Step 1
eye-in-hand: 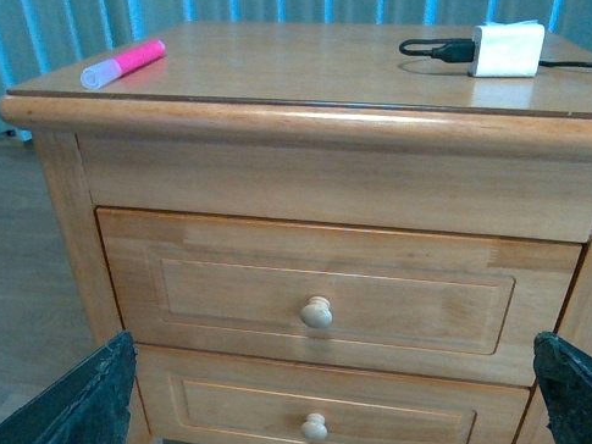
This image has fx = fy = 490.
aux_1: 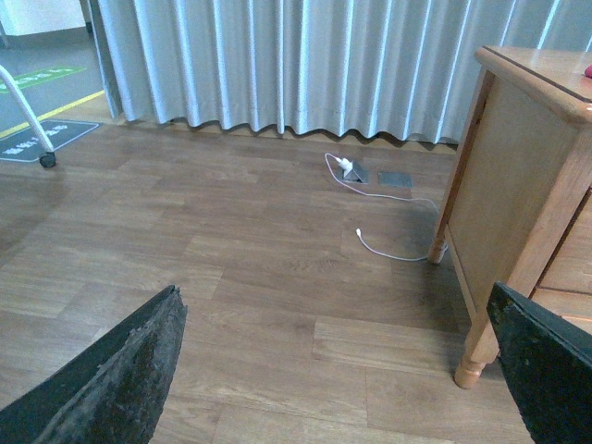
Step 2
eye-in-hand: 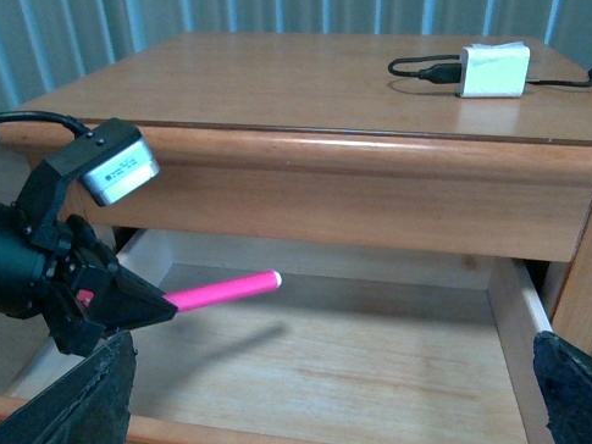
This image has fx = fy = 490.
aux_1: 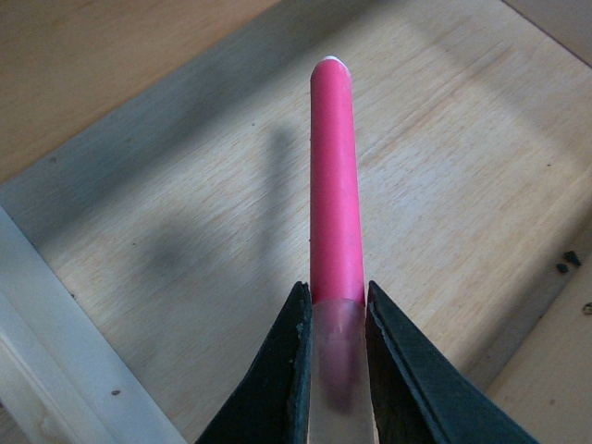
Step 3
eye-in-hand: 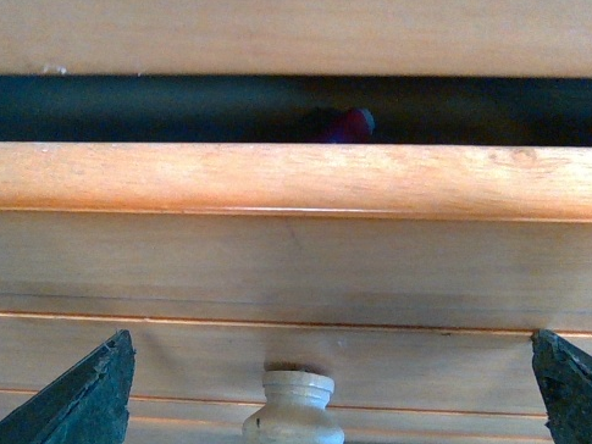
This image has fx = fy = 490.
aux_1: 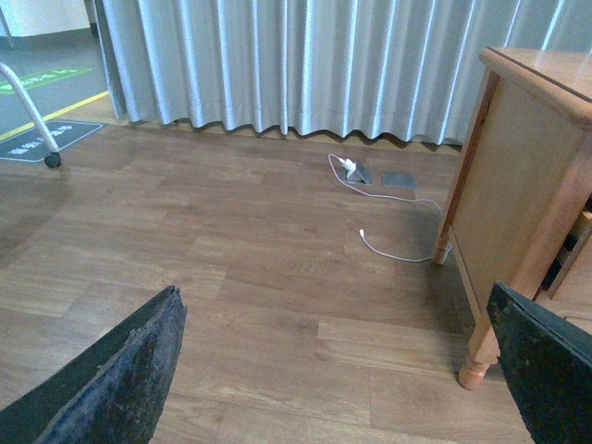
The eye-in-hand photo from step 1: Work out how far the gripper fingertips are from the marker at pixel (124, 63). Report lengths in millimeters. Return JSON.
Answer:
{"estimate_mm": 348}
